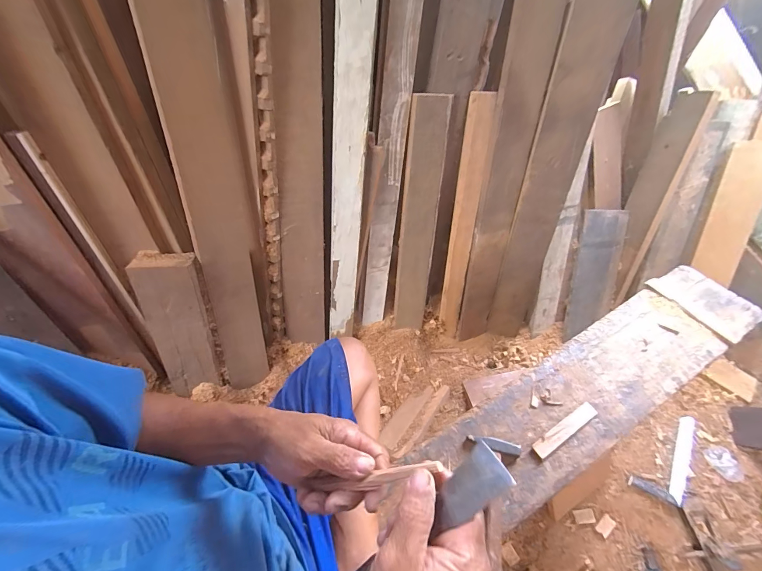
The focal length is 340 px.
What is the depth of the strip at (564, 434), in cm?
61.4
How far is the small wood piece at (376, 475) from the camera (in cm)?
29.5
